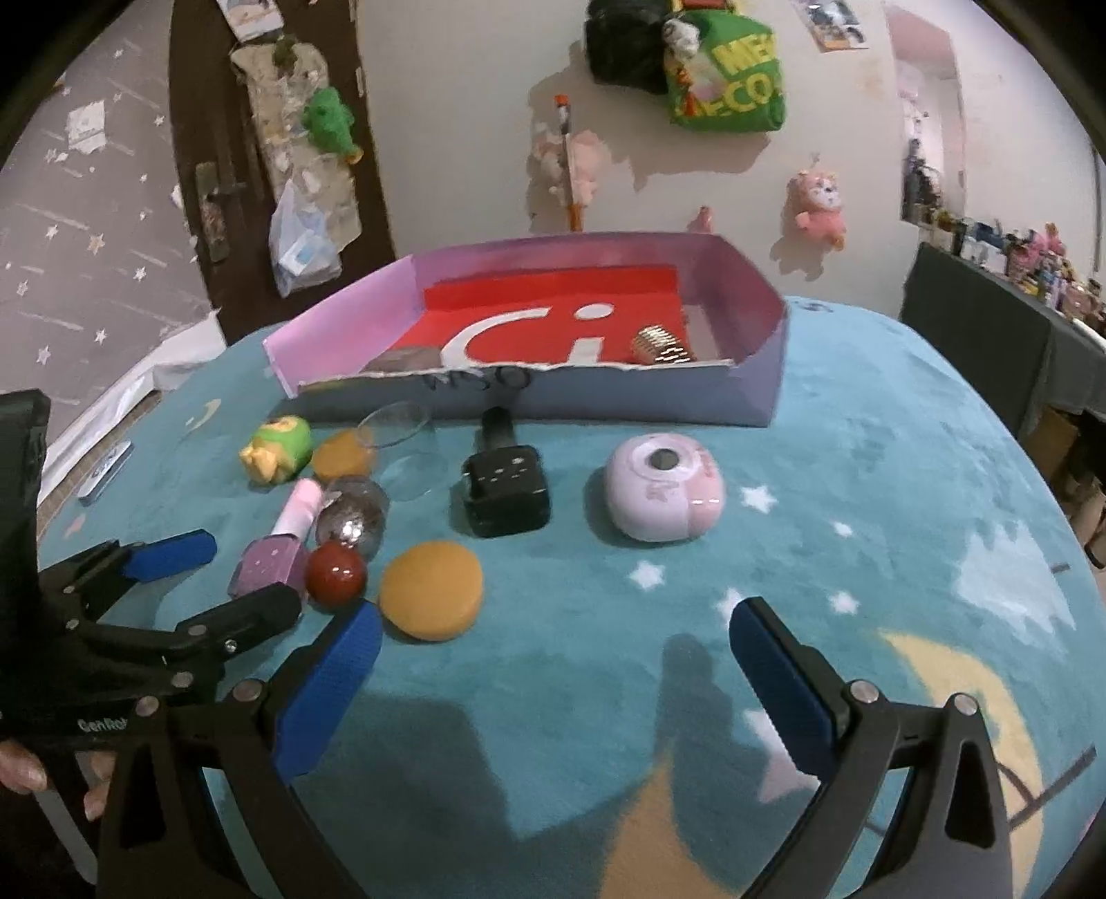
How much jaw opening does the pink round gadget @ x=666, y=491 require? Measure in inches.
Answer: 1.8 in, roughly.
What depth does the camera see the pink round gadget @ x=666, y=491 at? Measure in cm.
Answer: Roughly 14.8 cm from the viewpoint.
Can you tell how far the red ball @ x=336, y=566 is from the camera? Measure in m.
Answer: Around 0.141 m.
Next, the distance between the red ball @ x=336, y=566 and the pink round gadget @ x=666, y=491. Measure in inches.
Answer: About 4.9 in apart.
